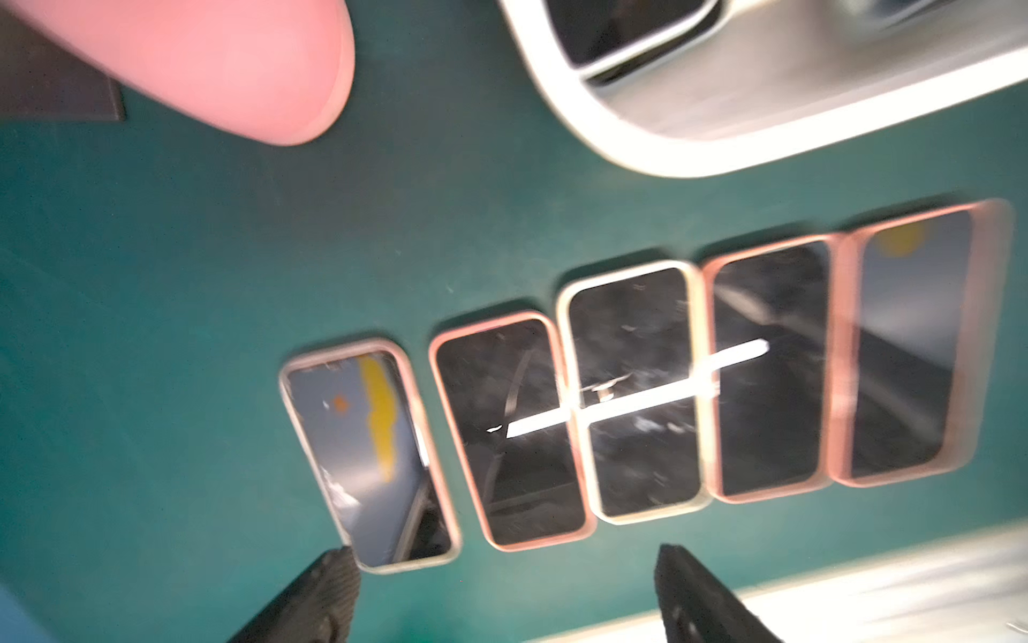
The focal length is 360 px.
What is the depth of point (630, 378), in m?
0.215
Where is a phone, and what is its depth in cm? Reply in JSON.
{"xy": [351, 398], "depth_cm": 22.8}
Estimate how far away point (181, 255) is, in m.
0.208
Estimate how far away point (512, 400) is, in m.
0.222
